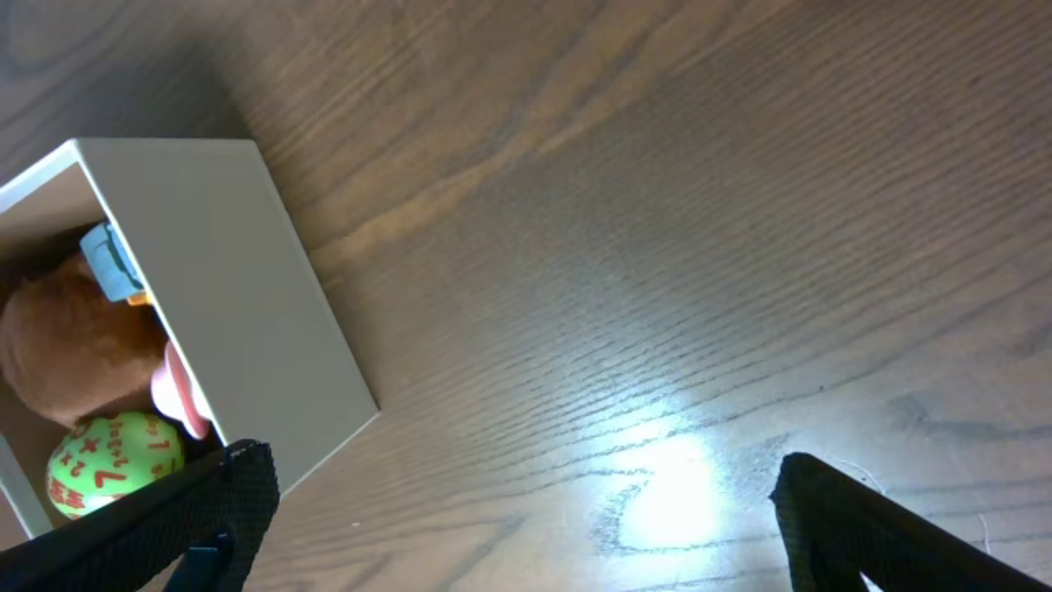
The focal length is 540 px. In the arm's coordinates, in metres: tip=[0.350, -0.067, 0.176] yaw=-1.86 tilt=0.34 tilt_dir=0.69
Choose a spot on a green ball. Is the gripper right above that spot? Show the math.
Green ball: at (119, 451)
Where the gripper would land: (629, 276)
Gap right in the image ≈ -0.289 m
Gap up in the image ≈ -0.111 m
Image right, in the arm's axes = (cos(yaw), sin(yaw)) = (cos(-1.86), sin(-1.86)) = (-0.285, -0.958)
Image up, in the arm's axes = (-sin(yaw), cos(yaw)) = (0.958, -0.285)
Move = gap right · image right + gap up · image up = -0.289 · (-0.285, -0.958) + (-0.111) · (0.958, -0.285) = (-0.024, 0.308) m
Goal = tip + move = (0.350, -0.067) + (-0.024, 0.308) = (0.326, 0.241) m
Length of the move = √((-0.024)² + 0.308²) = 0.309 m
Lined up (within 0.02 m)? 0.309 ≥ 0.02, so no
